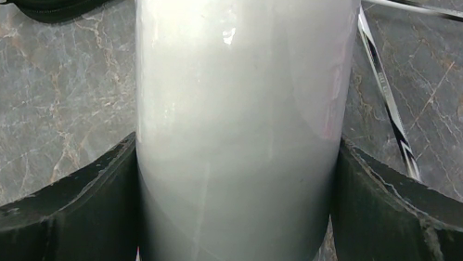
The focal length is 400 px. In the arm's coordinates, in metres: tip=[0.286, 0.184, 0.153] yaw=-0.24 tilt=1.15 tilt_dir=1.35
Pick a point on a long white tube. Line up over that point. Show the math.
Long white tube: at (250, 8)
Spot straight below the gripper: (237, 138)
Gap right in the image: about 0.005 m
Gap up in the image: about 0.018 m
Image right, in the arm's axes = (cos(yaw), sin(yaw)) = (cos(-0.24), sin(-0.24)) = (0.971, -0.238)
Image up, in the arm's axes = (-sin(yaw), cos(yaw)) = (0.238, 0.971)
Move = gap right * image right + gap up * image up = 0.005 * (0.971, -0.238) + 0.018 * (0.238, 0.971) = (0.009, 0.016) m
Goal = tip + move = (0.286, 0.184) + (0.009, 0.016) = (0.295, 0.200) m
Length of the move = sqrt(0.009^2 + 0.016^2) = 0.018 m
Lined up already (within 0.02 m)? 0.018 < 0.02, so yes
